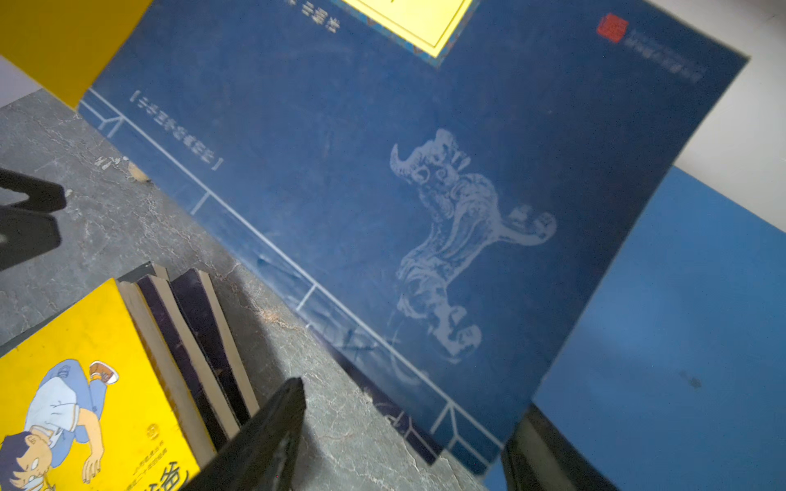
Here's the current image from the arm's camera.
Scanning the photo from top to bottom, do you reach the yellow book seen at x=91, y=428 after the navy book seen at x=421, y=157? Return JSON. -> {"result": "yes"}
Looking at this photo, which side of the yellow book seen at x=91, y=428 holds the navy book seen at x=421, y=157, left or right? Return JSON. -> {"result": "right"}
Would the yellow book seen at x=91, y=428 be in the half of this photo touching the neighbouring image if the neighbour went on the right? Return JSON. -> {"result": "no"}
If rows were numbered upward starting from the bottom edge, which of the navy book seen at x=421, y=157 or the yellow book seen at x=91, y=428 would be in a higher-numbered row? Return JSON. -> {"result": "the navy book"}
